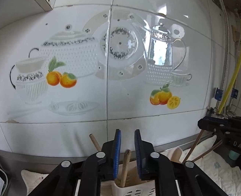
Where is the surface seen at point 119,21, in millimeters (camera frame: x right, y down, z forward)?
(-5, -154, 192)

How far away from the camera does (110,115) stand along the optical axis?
0.250 m

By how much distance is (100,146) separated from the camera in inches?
10.66

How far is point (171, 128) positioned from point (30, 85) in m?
0.387

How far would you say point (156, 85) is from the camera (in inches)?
10.06

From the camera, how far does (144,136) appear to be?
0.293m

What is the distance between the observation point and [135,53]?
0.726 ft

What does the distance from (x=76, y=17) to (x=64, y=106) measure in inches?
7.11

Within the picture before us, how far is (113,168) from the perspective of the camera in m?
0.067

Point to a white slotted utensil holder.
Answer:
(136,193)

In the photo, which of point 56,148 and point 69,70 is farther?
point 56,148

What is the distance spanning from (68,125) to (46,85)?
9.8 centimetres

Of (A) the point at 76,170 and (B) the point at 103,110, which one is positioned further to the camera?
(B) the point at 103,110

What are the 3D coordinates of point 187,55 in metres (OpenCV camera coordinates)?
(0.176, -0.117, 0.250)

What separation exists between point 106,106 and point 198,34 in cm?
32.7

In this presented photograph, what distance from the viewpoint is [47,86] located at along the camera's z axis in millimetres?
197

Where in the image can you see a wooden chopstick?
(124, 166)

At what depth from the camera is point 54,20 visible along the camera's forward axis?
0.522ft

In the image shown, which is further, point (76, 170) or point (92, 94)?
point (92, 94)
